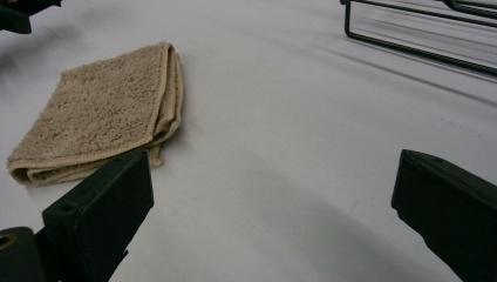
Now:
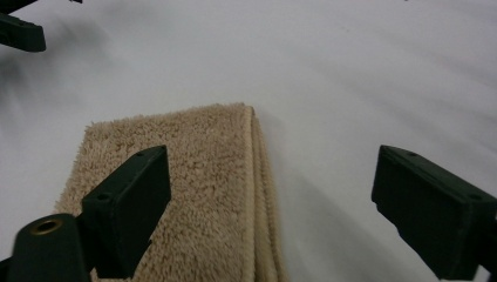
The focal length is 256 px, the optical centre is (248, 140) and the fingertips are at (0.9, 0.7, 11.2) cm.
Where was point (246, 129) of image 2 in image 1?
[164, 53]
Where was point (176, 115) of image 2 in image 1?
[122, 55]
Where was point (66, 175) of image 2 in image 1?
[43, 106]
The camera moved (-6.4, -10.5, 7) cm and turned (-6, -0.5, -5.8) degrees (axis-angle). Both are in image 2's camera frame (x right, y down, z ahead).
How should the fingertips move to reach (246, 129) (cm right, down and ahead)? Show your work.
Same point in image 1: (164, 53)
Lens distortion: small
With the camera's turn undone = (164, 53) rotated by (6, 0.5, 5.8) degrees = (174, 14)
Parallax in y = 14 − 129 = -115 px
Pixels from centre = 14 − 140 = -126 px
Depth = (focal length × move down − pixels from centre × move ahead) ÷ parallax = (256 × (-10.5) − (-126) × 7) ÷ (-115) = (-2688 − (-882)) ÷ (-115) = -1806 ÷ (-115) = 15.7 cm
Right of the camera = (x − centre x) × depth ÷ focal length = (246 − 248) × 15.7 ÷ 256 = -0.1 cm
Down from the camera = (y − centre y) × depth ÷ focal length = (129 − 140) × 15.7 ÷ 256 = -0.7 cm
From the fingertips = (right, down, depth) − fingertips = (-0.1, -0.7, 15.7) − (0.9, 0.7, 11.2) = (-1.0, -1.4, 4.5) cm
If I closed now, would that point be between the fingertips? no
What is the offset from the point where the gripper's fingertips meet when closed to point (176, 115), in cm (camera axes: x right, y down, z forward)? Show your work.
Same point in image 1: (122, 55)
Lens distortion: small
With the camera's turn undone = (122, 55) rotated by (6, 0.5, 5.8) degrees = (130, 12)
Parallax in y = 12 − 115 = -103 px
Pixels from centre = 12 − 140 = -128 px
Depth = (focal length × move down − pixels from centre × move ahead) ÷ parallax = (256 × (-10.5) − (-128) × 7) ÷ (-103) = (-2688 − (-896)) ÷ (-103) = -1792 ÷ (-103) = 17.4 cm
Right of the camera = (x − centre x) × depth ÷ focal length = (176 − 248) × 17.4 ÷ 256 = -4.9 cm
Down from the camera = (y − centre y) × depth ÷ focal length = (115 − 140) × 17.4 ÷ 256 = -1.7 cm
From the fingertips = (right, down, depth) − fingertips = (-4.9, -1.7, 17.4) − (0.9, 0.7, 11.2) = (-5.8, -2.4, 6.2) cm
If I closed now, would that point be between the fingertips? no
